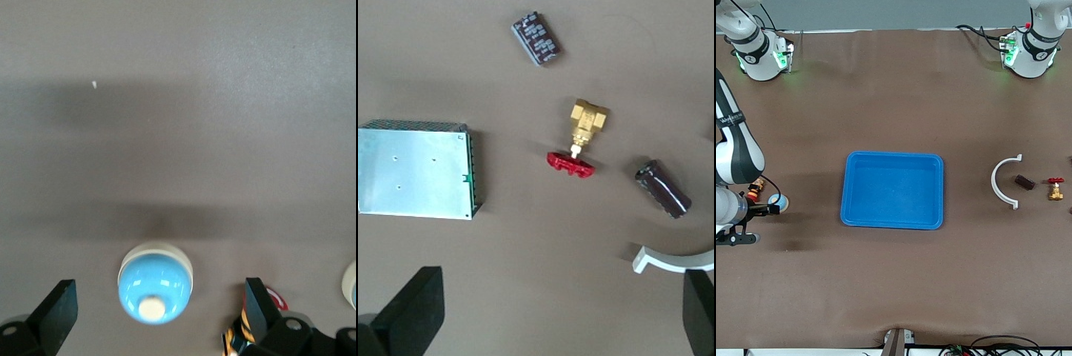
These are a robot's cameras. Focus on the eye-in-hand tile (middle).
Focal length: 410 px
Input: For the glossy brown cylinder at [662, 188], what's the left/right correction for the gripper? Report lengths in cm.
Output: Right: 8.5 centimeters.
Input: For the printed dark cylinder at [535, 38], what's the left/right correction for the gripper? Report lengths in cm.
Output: Left: 4.1 centimeters.
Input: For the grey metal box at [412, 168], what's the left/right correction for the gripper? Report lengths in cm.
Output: Left: 17.5 centimeters.
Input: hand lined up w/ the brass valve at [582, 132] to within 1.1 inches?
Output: No.
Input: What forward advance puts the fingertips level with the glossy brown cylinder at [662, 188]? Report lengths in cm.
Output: 25.9 centimeters.
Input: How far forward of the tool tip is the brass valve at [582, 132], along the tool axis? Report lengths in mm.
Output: 254 millimeters.
